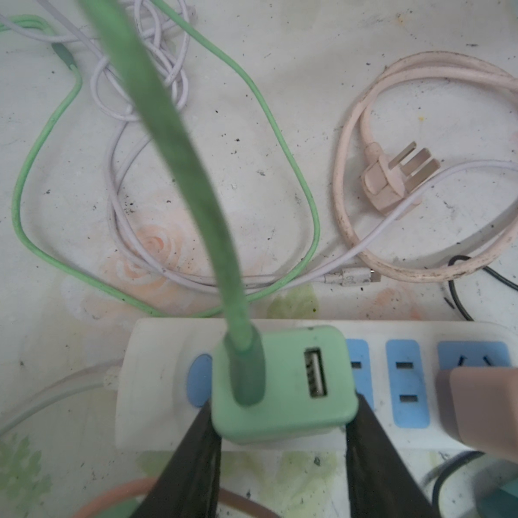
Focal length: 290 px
1. Looking from the gripper camera, is the white power strip at x=409, y=333 or the pink three-pin plug at x=390, y=179 the one farther from the fingertips?
pink three-pin plug
2. For the pink three-pin plug at x=390, y=179 to reach the green plug at x=282, y=385, which vertical direction in the image does it need to move?
down
3. Which direction, right or left, would a robot push the white power strip at x=409, y=333 to get it to the green plug at x=282, y=385?
left
4. If the pink three-pin plug at x=390, y=179 is the reference, is the green plug at x=282, y=385 farther from the camera or closer?
closer
